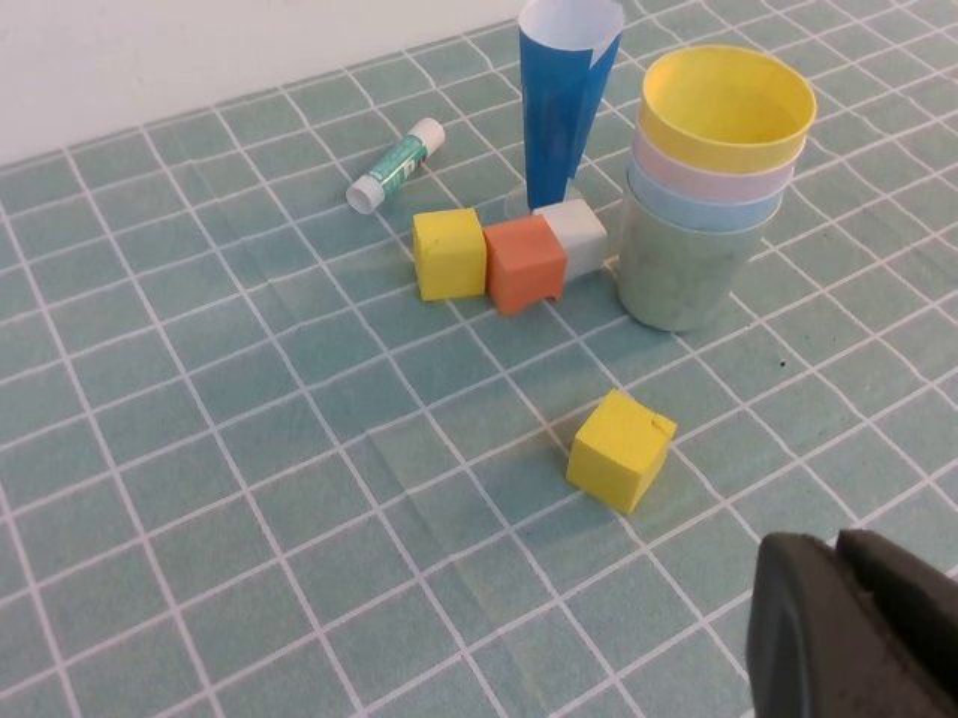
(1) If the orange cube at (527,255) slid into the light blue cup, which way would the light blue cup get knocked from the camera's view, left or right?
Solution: right
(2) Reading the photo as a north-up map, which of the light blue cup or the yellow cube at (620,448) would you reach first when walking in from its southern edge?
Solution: the yellow cube
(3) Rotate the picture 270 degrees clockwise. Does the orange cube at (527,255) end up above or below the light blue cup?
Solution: below
